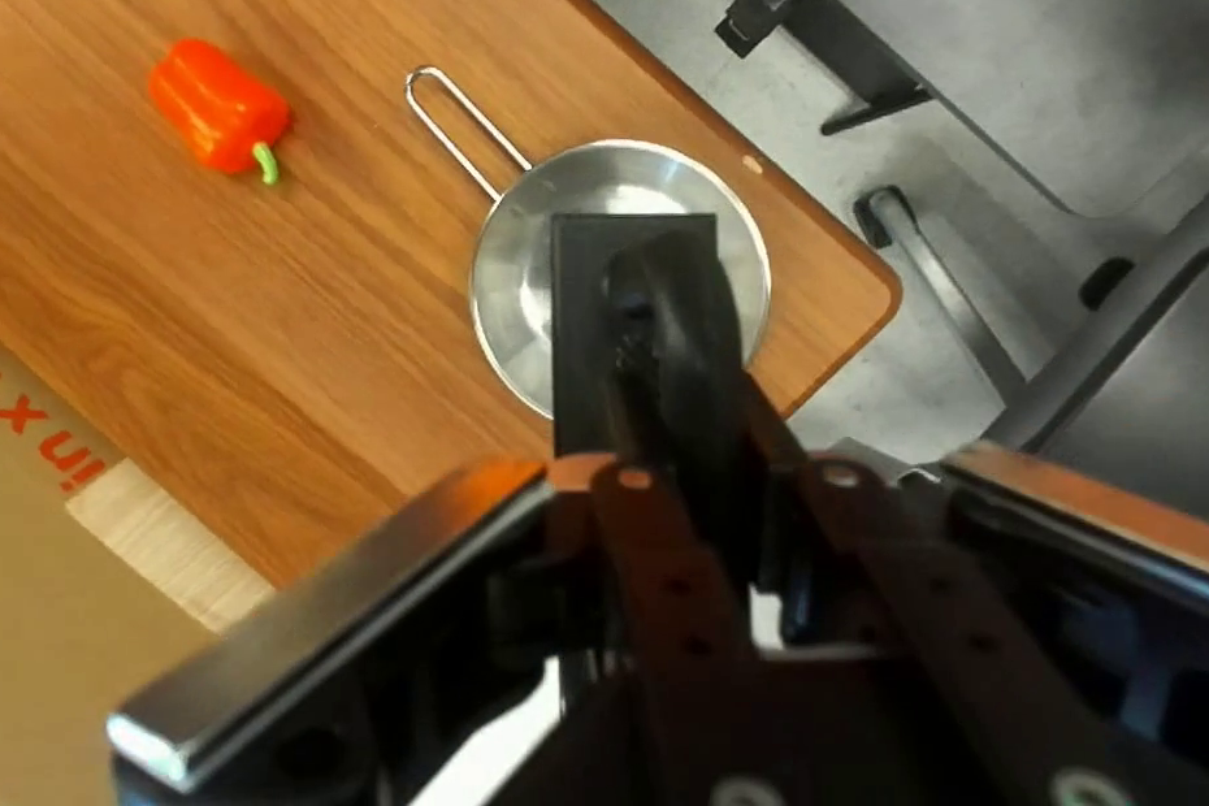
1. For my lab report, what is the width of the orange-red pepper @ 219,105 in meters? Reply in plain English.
To fit around the orange-red pepper @ 219,105, the fingers should spread 0.045m.
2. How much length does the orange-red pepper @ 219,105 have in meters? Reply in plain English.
Based on the photo, the length of the orange-red pepper @ 219,105 is estimated at 0.064m.
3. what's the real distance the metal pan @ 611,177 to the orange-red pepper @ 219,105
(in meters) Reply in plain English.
The estimated distance from the orange-red pepper @ 219,105 to the metal pan @ 611,177 is 0.183m.
